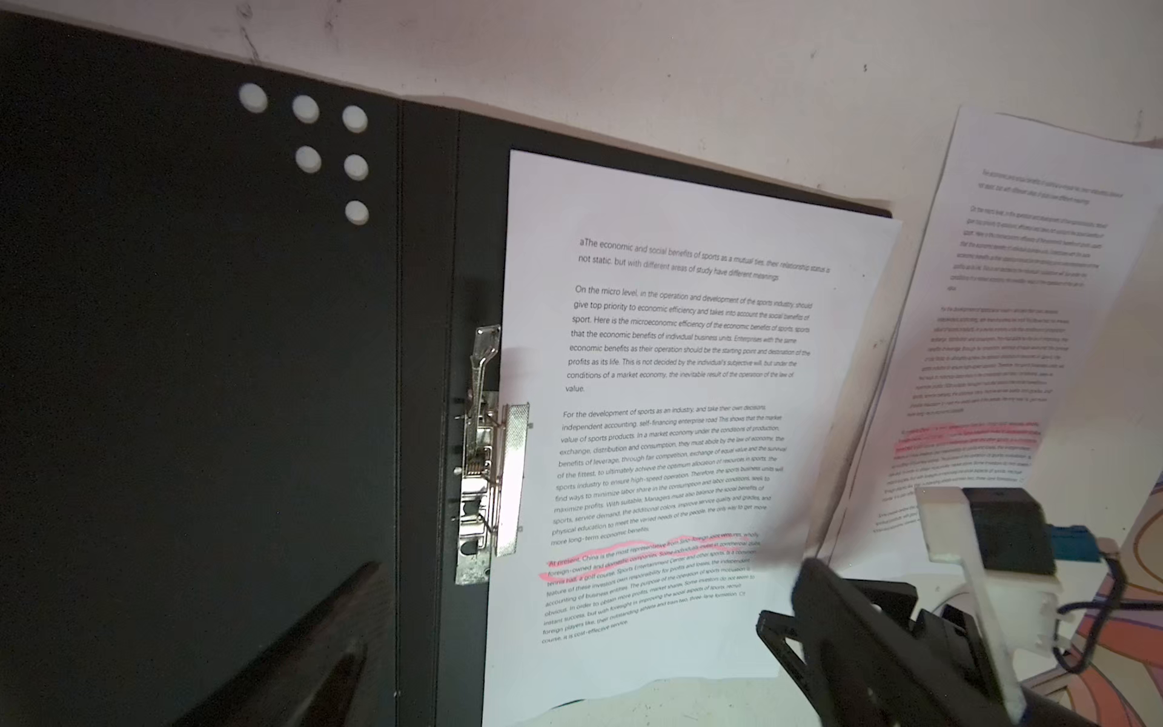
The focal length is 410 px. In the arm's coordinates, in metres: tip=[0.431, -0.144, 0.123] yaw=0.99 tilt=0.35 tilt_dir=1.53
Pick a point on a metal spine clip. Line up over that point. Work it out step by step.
Metal spine clip: at (490, 468)
Spot straight below the gripper: (512, 410)
Error right in the image ≈ -0.011 m
Error up in the image ≈ -0.027 m
Image right, in the arm's axes = (cos(yaw), sin(yaw)) = (cos(0.99), sin(0.99)) = (0.549, 0.836)
Image up, in the arm's axes = (-sin(yaw), cos(yaw)) = (-0.836, 0.549)
Move = error right · image right + error up · image up = -0.011 · (0.549, 0.836) + (-0.027) · (-0.836, 0.549) = (0.017, -0.024) m
Target = tip + move = (0.431, -0.144) + (0.017, -0.024) = (0.448, -0.168) m
Distance to move = √(0.017² + (-0.024)²) = 0.029 m
Lined up before moving (within 0.02 m)? 0.029 ≥ 0.02, so no
